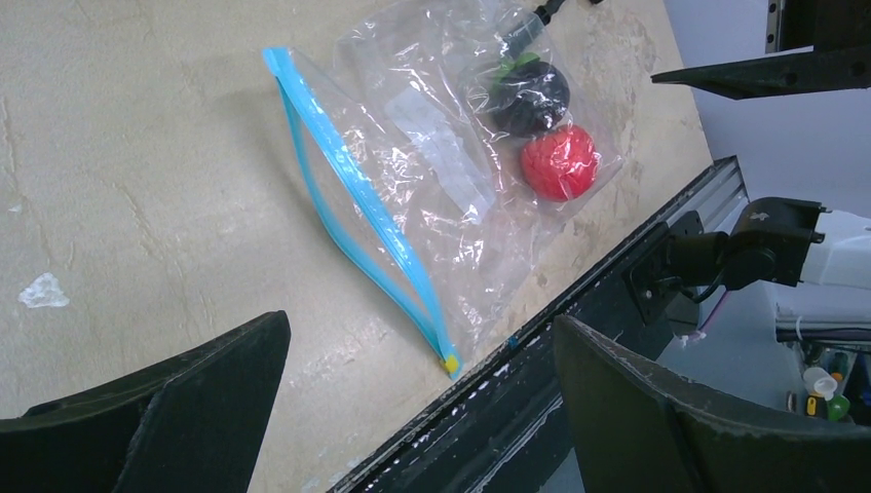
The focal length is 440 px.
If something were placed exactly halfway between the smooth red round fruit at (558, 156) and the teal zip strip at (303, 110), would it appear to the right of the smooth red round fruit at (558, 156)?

No

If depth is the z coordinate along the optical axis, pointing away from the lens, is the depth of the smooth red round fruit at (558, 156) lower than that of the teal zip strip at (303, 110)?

No

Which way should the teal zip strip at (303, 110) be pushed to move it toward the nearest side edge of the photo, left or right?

Left

